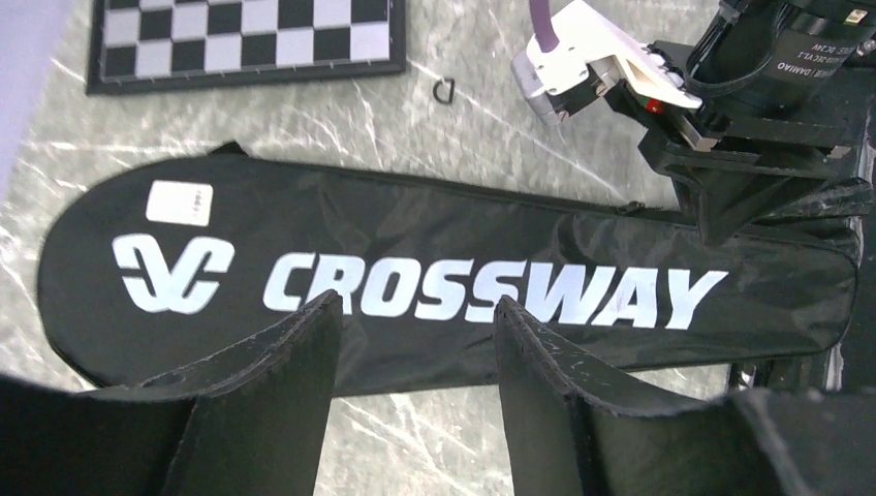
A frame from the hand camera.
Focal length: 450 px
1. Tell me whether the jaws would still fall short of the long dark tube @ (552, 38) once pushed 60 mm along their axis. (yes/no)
yes
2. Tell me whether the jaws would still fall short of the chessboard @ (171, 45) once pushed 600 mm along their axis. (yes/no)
no
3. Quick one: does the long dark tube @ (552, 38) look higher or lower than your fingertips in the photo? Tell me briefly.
In the photo, the long dark tube @ (552, 38) appears higher than the fingertips.
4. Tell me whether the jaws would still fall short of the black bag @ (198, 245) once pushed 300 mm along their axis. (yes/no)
no
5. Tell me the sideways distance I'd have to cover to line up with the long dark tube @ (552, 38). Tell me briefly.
Roughly 57 mm right.
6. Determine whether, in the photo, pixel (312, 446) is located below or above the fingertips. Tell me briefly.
In the photo, pixel (312, 446) is below the fingertips.
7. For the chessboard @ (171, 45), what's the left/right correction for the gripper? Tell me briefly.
For the chessboard @ (171, 45): 254 mm left.
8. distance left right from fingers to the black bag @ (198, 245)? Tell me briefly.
Just about 212 mm left.
